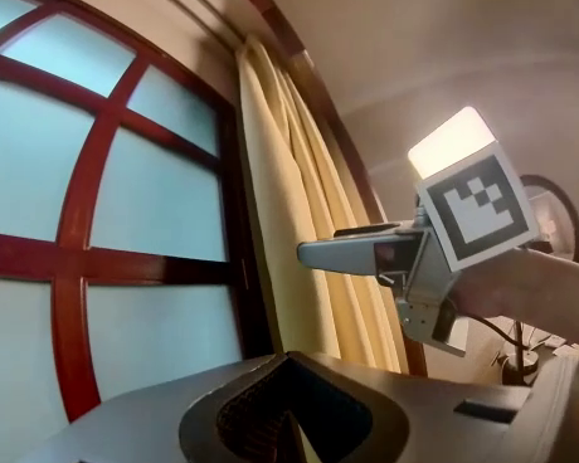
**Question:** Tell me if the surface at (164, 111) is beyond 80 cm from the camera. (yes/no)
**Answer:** No.

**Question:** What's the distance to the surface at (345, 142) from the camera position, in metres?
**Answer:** 0.819 m.

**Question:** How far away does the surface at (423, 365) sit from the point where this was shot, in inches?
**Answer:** 20.5 in.

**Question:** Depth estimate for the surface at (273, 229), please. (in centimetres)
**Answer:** 27.6 cm.

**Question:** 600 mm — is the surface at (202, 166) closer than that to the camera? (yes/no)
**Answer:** Yes.

